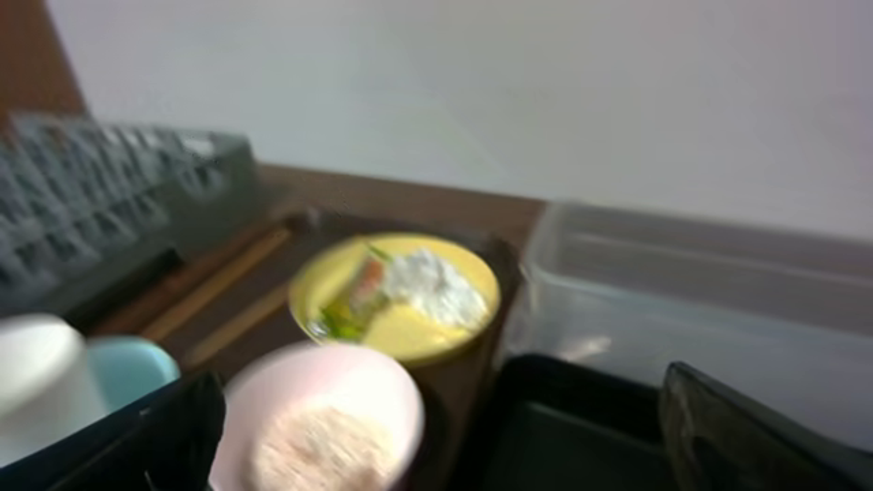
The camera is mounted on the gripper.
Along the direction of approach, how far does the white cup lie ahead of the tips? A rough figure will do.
The white cup is 4 inches ahead.
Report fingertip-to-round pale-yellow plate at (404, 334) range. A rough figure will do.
That's about 11 inches.
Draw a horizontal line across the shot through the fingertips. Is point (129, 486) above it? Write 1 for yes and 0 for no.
0.
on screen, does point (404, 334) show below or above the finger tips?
Point (404, 334) appears above the finger tips in the picture.
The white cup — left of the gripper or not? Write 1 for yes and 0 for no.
1
